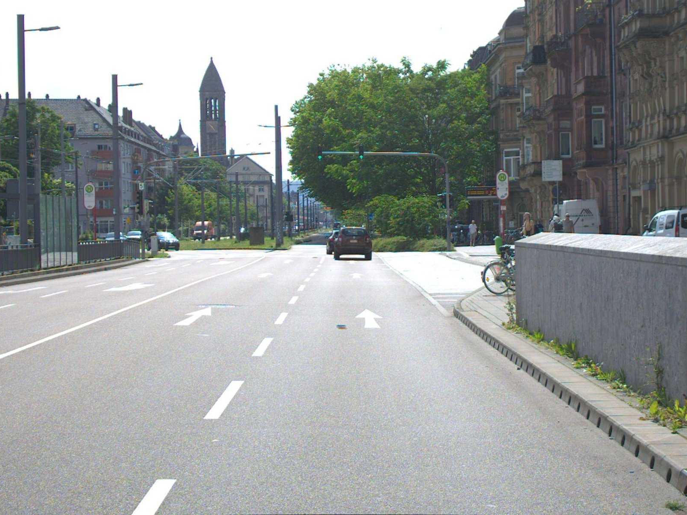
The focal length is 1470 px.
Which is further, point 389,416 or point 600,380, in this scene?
point 600,380

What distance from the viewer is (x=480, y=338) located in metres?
21.2

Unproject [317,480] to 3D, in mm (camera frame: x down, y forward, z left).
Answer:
(1363, 9061, 161)

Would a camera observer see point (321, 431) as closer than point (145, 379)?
Yes

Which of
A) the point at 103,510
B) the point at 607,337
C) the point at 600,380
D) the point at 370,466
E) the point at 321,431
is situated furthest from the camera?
the point at 607,337

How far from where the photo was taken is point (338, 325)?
77.3ft

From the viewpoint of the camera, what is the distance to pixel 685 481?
8.80m

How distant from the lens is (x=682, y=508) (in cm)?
816

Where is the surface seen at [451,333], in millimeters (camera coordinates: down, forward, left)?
(1135, 22060, -1621)

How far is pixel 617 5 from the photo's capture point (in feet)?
242

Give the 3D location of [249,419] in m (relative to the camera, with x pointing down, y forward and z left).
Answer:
(1.32, 12.09, 0.77)

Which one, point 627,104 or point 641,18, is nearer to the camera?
point 641,18

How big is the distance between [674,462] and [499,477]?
3.56ft

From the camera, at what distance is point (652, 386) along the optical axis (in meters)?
12.6

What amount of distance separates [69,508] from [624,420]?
4741mm

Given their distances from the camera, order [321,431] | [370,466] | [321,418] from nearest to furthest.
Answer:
[370,466]
[321,431]
[321,418]

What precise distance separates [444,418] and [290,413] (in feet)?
4.34

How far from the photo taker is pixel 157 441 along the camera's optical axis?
10745mm

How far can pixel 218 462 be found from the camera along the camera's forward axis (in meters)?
9.76

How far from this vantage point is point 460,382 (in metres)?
15.1

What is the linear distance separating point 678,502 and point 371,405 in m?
4.89

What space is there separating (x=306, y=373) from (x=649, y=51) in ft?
160

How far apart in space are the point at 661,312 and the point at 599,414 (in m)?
1.02
